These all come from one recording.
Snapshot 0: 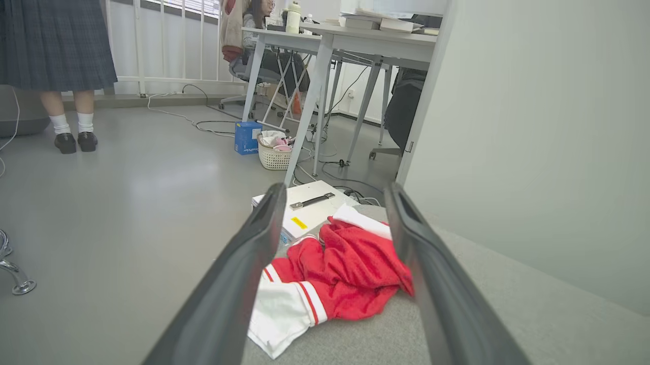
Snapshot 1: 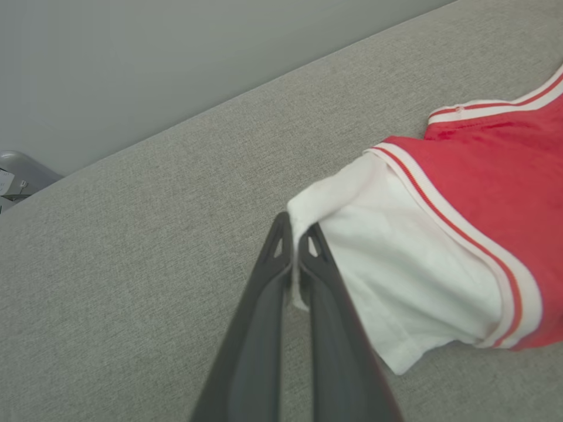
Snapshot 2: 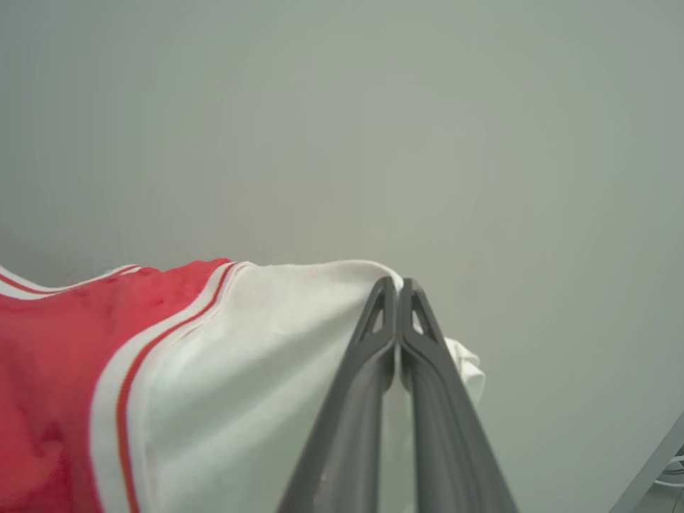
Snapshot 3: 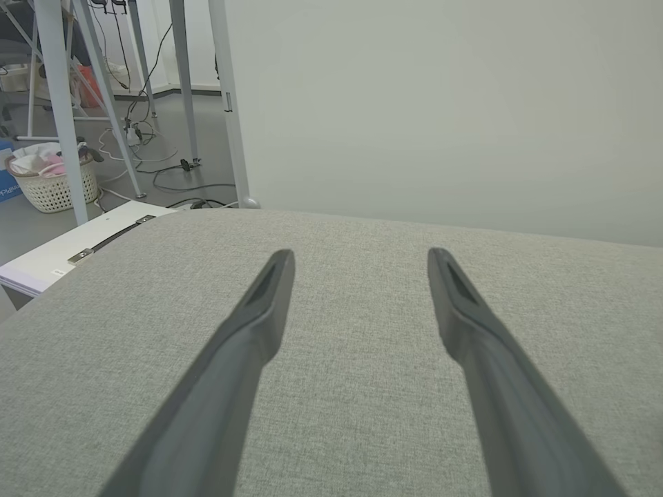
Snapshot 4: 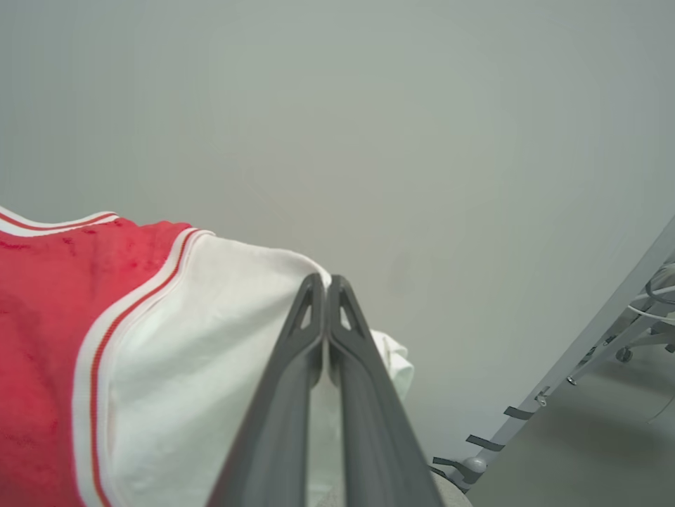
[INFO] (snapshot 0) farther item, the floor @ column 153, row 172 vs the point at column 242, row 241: the floor @ column 153, row 172
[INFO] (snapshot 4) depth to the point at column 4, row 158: 49 centimetres
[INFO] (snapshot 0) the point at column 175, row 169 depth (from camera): 133 centimetres
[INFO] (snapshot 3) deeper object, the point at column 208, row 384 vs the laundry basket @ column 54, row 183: the laundry basket @ column 54, row 183
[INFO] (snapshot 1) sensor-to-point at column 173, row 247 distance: 20 centimetres
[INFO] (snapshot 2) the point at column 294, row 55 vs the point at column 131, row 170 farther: the point at column 131, row 170
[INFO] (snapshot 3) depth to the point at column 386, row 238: 37 centimetres
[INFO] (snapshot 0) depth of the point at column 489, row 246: 66 centimetres
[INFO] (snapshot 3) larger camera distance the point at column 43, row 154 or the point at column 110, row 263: the point at column 43, row 154
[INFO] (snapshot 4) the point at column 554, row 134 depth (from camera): 40 centimetres
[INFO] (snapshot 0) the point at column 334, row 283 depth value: 29 centimetres
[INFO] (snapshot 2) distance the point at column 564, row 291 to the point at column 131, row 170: 41 centimetres
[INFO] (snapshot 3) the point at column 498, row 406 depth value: 6 centimetres
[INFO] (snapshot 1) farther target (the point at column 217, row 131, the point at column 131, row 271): the point at column 217, row 131
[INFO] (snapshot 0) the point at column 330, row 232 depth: 35 centimetres
